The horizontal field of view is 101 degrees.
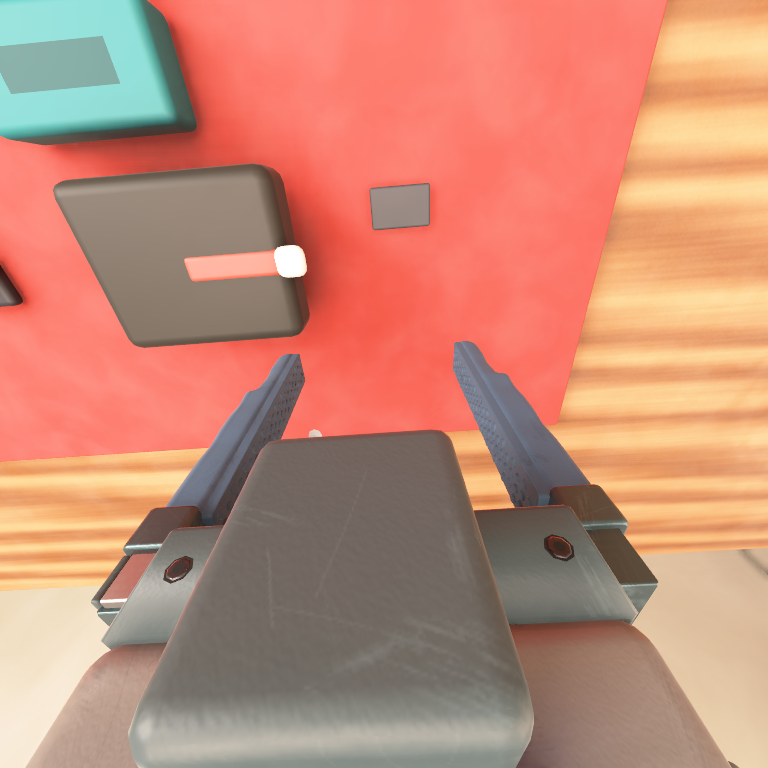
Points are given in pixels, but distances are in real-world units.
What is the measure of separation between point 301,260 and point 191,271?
61mm

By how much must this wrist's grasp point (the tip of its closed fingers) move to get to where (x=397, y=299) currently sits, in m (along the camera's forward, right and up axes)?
(0.064, 0.014, 0.051)

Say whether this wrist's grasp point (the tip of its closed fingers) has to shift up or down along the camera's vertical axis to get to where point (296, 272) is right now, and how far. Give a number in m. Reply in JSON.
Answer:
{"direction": "up", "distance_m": 0.047}

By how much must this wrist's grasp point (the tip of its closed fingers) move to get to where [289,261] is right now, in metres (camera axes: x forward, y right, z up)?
(-0.005, -0.046, 0.052)

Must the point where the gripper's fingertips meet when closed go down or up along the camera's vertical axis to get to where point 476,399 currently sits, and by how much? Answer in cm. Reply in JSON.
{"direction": "down", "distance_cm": 1.8}

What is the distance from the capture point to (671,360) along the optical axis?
0.883ft

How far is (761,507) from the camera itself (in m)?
0.371

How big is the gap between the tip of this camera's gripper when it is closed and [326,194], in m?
0.117

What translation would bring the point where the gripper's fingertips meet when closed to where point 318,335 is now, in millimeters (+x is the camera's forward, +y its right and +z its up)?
(77, -48, 26)

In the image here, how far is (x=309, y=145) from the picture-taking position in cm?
18.5

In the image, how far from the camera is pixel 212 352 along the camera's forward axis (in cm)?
25.1

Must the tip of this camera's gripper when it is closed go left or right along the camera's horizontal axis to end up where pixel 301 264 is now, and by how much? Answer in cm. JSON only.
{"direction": "left", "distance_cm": 4.0}

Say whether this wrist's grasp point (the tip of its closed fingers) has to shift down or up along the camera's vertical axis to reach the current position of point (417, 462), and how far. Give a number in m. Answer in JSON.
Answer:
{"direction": "down", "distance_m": 0.023}

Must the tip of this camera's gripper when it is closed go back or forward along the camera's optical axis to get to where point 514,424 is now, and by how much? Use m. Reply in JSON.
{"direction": "back", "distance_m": 0.068}

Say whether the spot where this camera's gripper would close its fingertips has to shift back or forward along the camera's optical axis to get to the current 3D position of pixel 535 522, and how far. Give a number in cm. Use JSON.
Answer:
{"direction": "back", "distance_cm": 11.0}

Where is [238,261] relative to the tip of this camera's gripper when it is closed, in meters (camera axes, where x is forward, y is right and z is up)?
(-0.002, -0.074, 0.053)

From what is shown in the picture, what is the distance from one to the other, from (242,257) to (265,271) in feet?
0.042

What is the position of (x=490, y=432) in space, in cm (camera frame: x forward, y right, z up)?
(11.1, 3.8, -1.7)

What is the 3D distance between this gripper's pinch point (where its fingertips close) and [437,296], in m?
0.093
